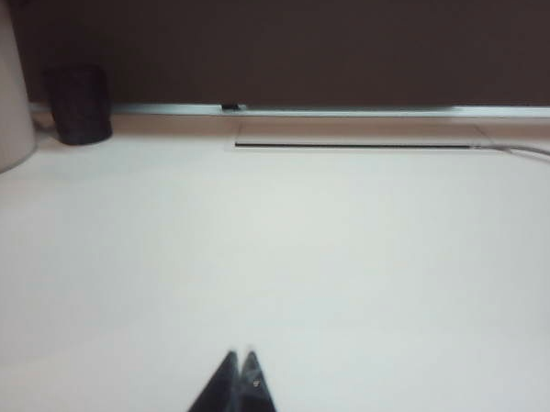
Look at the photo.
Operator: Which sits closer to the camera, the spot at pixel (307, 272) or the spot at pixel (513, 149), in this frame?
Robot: That's the spot at pixel (307, 272).
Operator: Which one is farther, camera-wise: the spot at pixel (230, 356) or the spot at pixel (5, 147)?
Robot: It's the spot at pixel (5, 147).
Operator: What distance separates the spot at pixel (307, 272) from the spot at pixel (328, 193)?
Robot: Just about 5.7 inches.
